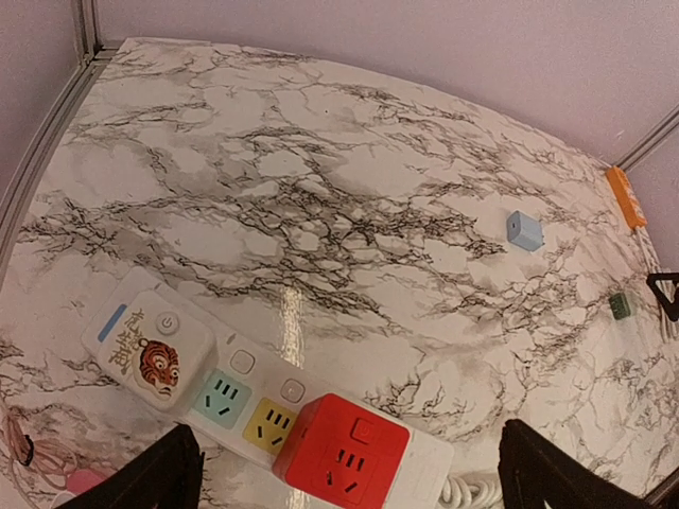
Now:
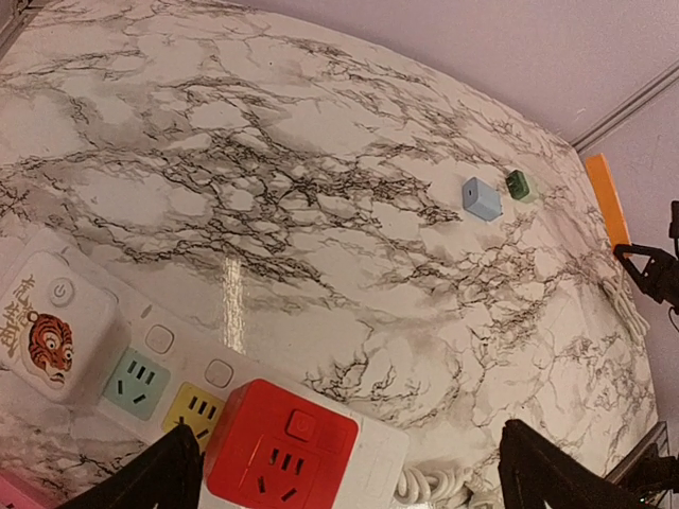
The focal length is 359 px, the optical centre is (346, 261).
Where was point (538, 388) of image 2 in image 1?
[578, 408]
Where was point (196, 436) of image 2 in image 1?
[270, 442]
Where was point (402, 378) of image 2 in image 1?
[450, 397]
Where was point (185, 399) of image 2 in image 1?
[263, 411]
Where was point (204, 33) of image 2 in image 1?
[263, 84]
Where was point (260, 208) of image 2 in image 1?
[325, 248]
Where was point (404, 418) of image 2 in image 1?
[451, 433]
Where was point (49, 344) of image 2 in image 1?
[158, 364]
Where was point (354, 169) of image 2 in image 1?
[407, 209]
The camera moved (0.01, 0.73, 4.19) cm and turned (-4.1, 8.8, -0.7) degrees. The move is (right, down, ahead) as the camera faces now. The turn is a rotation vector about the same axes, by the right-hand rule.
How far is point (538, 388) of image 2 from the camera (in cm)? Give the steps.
In image 1: (578, 408)
Lens distortion: too large to triangulate
Depth by eye ≈ 36.4 cm
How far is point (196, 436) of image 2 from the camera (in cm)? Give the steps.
In image 1: (270, 442)
Lens distortion: too large to triangulate
Depth by eye ≈ 17.8 cm
